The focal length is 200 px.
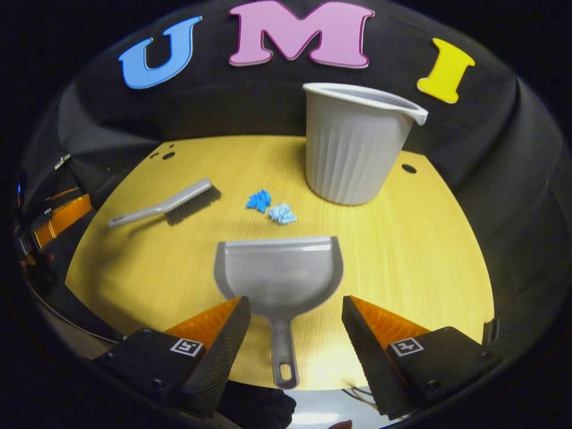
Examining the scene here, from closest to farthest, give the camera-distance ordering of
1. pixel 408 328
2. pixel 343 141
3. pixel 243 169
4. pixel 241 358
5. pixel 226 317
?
pixel 408 328 → pixel 226 317 → pixel 241 358 → pixel 343 141 → pixel 243 169

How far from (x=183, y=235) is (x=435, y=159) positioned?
0.900 meters

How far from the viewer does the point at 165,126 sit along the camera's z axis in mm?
598

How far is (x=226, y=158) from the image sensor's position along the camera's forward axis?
0.548m

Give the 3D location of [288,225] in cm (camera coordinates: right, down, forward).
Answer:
(0.4, 2.4, 36.2)

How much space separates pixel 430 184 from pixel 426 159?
195 millimetres

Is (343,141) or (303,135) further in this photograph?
(303,135)

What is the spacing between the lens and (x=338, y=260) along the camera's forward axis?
283 millimetres

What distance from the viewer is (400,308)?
23.1cm

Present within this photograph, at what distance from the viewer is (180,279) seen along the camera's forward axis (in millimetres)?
281

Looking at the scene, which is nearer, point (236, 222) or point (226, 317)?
point (226, 317)

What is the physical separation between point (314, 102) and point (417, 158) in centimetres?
52.3

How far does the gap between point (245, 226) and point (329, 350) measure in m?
0.287

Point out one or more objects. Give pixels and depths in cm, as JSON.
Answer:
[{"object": "grey plastic dustpan", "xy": [278, 273], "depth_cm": 28.7}, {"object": "ribbed grey bin", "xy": [353, 145], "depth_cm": 28.0}]

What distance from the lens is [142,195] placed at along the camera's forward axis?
0.448 m

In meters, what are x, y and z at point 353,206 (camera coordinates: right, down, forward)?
(0.146, -0.020, 0.393)

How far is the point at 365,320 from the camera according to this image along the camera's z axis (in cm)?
9.4

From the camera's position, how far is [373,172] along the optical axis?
1.045ft
